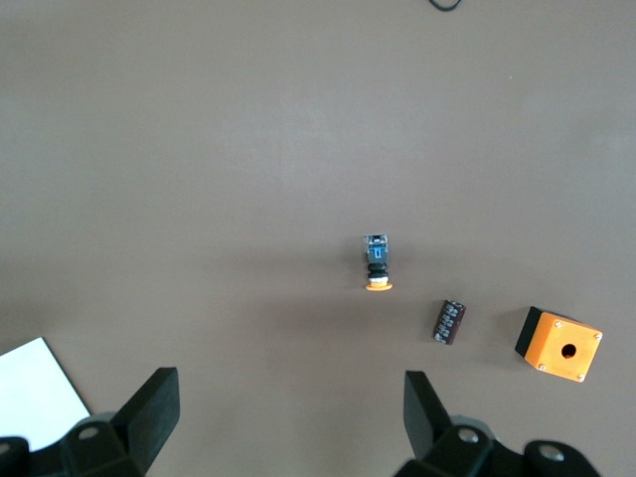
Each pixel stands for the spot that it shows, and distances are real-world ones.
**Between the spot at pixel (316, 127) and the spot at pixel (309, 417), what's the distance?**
454 mm

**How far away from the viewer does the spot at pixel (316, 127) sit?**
557 mm

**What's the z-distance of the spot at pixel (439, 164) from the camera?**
560 mm

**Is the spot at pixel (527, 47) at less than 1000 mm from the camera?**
yes

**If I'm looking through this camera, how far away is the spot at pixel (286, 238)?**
580 mm

